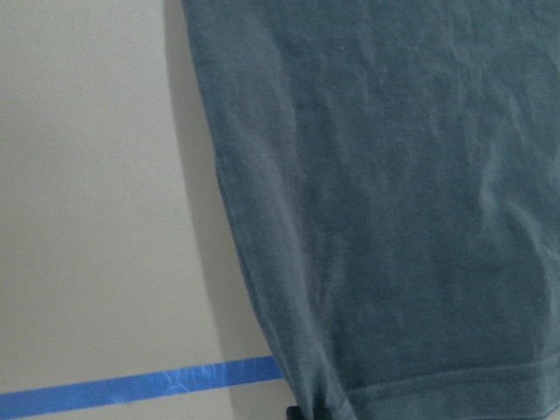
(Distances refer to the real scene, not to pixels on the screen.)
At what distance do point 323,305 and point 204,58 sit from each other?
0.125 metres

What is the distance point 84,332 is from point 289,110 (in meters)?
0.132

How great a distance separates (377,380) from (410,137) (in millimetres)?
118

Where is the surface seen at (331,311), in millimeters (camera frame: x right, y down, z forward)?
(23, 46, 188)

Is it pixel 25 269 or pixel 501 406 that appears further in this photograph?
pixel 501 406

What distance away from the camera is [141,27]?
0.184 meters

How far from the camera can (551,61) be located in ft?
0.742

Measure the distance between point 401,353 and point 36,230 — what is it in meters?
0.169

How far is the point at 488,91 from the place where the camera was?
21.7 cm

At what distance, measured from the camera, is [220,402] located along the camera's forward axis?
6.79 inches

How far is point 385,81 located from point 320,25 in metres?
0.043

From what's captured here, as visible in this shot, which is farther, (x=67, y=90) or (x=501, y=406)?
(x=501, y=406)

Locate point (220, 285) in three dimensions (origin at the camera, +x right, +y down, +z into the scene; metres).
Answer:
(-0.026, 0.032, 0.178)

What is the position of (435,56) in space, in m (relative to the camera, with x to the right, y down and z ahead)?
(0.081, -0.082, 0.213)

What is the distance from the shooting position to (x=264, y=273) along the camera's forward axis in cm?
16.9

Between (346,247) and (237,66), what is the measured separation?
3.87 inches

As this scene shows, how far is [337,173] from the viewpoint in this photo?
19.6 cm

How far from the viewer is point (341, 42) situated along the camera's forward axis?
20.3 cm

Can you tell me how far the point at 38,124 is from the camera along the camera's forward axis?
6.71 inches

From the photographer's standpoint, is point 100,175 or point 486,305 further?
point 486,305

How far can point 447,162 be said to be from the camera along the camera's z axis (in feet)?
0.679
